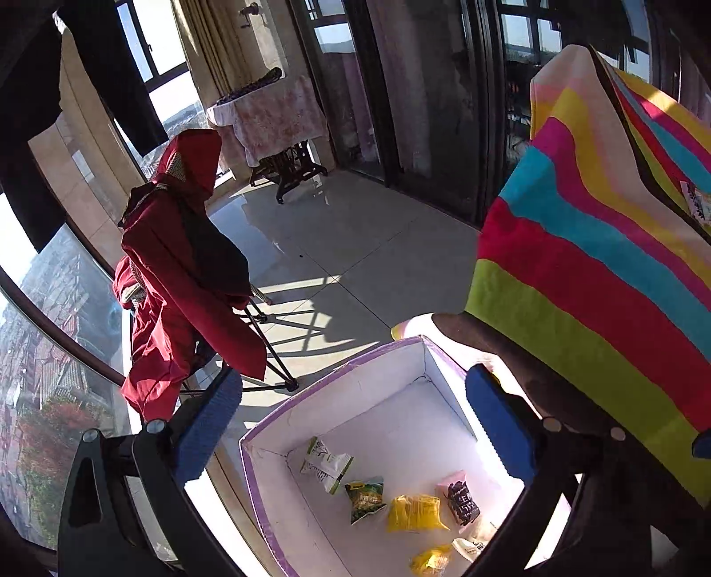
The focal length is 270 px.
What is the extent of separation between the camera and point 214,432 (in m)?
0.079

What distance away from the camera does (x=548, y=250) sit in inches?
6.79

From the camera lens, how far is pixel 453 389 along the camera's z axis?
0.287m

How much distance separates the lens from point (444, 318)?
7.72 inches

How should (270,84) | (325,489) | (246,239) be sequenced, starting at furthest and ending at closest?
(246,239) → (270,84) → (325,489)

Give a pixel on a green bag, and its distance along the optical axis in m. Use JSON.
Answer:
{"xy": [365, 499], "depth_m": 0.269}

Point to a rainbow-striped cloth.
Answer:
[599, 274]

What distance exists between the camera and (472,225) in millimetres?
1166

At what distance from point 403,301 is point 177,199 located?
0.808 metres

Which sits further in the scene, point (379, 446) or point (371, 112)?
point (371, 112)

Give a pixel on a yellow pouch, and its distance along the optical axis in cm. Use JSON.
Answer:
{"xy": [414, 512], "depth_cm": 23.4}

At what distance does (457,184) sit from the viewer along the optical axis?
3.893 feet

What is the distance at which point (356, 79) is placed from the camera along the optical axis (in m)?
1.202

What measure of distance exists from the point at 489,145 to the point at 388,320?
2.520ft

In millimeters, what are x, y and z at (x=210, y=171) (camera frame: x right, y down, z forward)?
(-500, -421, 798)

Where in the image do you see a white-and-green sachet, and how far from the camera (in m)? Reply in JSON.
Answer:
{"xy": [326, 461], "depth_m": 0.308}

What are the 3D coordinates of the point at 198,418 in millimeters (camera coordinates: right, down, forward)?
(-50, 40, 71)

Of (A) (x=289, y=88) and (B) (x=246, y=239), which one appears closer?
(A) (x=289, y=88)

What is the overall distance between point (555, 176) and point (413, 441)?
1.123 feet

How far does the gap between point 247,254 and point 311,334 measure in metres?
0.702

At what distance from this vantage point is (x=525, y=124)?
66.6 cm
